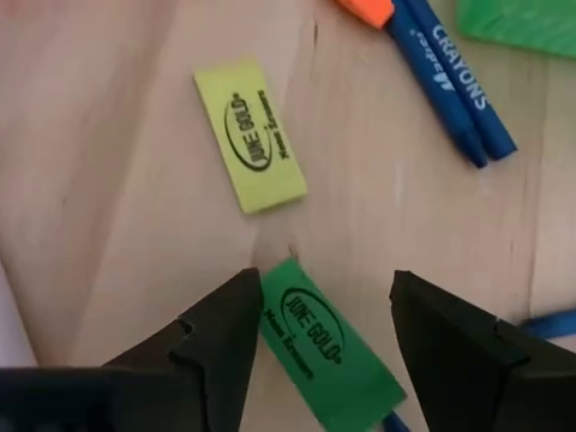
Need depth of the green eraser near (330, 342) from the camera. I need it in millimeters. 109 millimeters
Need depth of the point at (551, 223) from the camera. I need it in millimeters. 133 millimeters
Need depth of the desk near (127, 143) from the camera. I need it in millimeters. 115 millimeters
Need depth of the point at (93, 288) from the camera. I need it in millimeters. 109 millimeters
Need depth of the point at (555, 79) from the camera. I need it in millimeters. 140 millimeters
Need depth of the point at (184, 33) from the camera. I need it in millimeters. 122 millimeters
